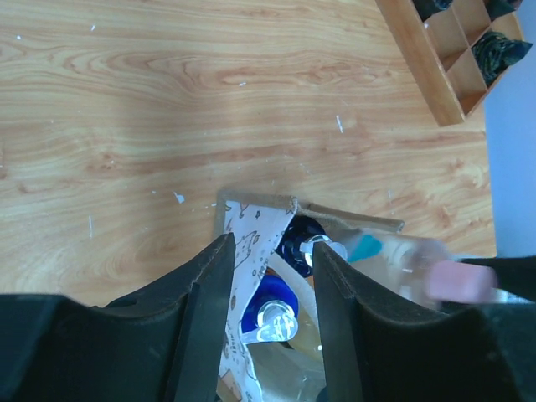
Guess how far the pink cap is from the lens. ~218 mm
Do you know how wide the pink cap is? ~26 mm
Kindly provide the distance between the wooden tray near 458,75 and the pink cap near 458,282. ~507 mm
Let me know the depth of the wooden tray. ~583 mm
